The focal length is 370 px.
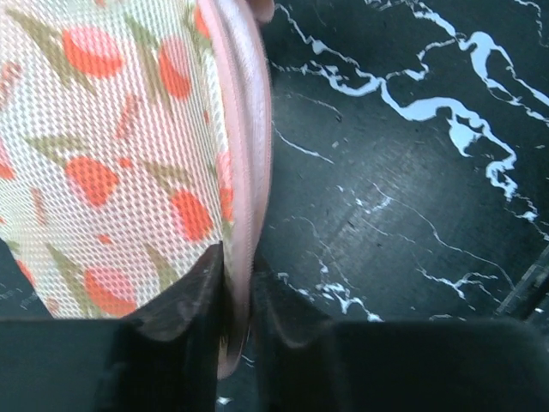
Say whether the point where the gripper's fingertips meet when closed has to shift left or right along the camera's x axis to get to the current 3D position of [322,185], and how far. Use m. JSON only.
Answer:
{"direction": "right", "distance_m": 0.043}

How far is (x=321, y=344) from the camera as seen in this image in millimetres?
33

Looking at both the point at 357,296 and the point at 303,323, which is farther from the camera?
the point at 357,296

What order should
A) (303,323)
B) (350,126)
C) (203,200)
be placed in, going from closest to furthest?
(303,323)
(203,200)
(350,126)

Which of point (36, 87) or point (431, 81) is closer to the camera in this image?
point (36, 87)

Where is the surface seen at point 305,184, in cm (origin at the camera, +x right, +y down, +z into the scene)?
(1.8, -1.2, 22.0)

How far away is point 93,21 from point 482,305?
0.832ft

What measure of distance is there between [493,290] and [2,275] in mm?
298

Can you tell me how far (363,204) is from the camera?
0.726ft

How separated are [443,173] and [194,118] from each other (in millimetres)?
148

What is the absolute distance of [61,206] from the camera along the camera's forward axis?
0.15 metres

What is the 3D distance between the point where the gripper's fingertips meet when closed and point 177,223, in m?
0.03

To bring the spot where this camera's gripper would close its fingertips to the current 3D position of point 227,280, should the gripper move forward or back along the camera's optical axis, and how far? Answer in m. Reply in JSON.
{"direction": "back", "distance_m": 0.031}

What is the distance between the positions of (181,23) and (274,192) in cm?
10.3

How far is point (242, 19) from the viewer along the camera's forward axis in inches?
4.89

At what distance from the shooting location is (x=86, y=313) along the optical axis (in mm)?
163

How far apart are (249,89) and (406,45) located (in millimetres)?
140

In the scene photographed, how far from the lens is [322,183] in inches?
8.68

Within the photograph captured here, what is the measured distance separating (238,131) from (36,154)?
0.330 ft

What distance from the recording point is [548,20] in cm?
22.0

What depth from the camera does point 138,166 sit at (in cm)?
15.2

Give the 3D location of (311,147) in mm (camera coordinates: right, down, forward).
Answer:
(21, -34, 219)

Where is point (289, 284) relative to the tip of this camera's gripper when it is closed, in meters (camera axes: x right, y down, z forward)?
(0.024, 0.026, 0.074)

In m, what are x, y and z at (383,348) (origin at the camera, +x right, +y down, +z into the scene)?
(0.009, 0.012, 0.033)

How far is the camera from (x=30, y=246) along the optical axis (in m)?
0.16

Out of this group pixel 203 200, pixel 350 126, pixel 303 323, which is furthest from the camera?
pixel 350 126

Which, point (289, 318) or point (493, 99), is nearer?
point (289, 318)
